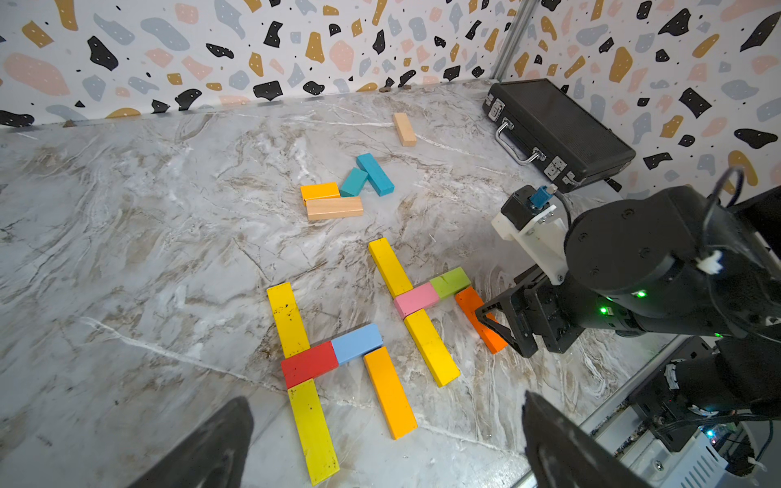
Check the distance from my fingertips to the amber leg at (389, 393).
The separation between the fingertips and the amber leg at (389, 393) measures 9.5 inches.
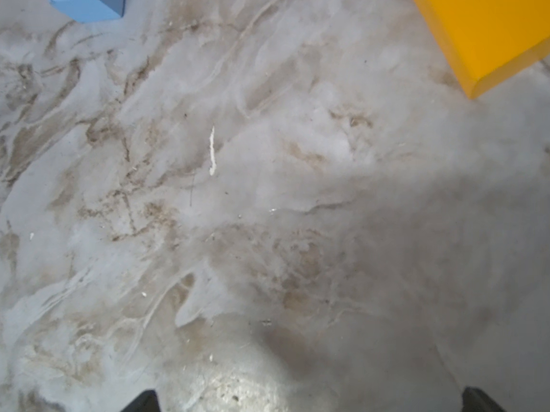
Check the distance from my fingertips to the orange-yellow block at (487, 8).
The separation between the fingertips and the orange-yellow block at (487, 8) measures 4.6 inches.
